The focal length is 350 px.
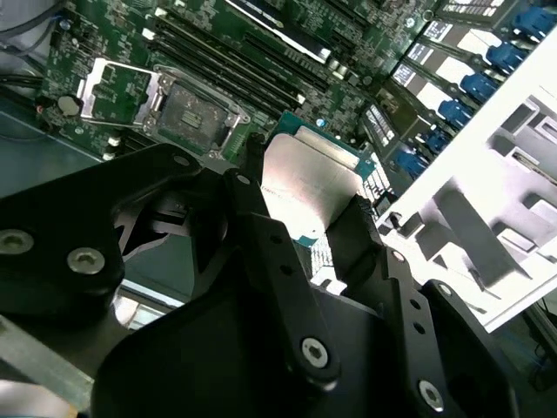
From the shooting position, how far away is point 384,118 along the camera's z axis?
28.0cm

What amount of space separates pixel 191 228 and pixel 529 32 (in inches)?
8.63

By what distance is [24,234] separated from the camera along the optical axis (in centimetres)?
6.0

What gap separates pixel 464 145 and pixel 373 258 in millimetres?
120

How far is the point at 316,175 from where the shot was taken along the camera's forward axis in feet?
0.465

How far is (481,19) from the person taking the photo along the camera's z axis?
21.8cm

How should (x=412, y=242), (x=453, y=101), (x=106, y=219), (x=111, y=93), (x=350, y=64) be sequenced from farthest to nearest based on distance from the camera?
(x=412, y=242) > (x=111, y=93) > (x=350, y=64) > (x=453, y=101) > (x=106, y=219)

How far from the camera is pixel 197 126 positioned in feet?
1.159

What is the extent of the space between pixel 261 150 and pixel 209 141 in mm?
239

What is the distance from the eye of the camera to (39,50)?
33.5 cm

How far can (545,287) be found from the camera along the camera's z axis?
1.580 ft

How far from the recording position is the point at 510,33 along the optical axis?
20.1 cm

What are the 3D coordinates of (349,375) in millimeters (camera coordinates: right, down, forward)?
(14, 33, 68)

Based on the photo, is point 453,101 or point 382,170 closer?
point 453,101

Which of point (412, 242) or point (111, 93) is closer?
point (111, 93)

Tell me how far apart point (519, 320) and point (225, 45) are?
1.966 m

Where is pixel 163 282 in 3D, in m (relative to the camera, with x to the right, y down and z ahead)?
(-0.099, 0.065, 0.299)

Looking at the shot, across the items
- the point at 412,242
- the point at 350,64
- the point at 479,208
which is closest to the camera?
the point at 350,64

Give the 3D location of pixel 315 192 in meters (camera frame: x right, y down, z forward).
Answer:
(0.016, -0.006, 0.146)

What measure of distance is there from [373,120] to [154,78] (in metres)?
0.204

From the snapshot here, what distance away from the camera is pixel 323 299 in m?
0.085

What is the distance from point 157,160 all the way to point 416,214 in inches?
13.90
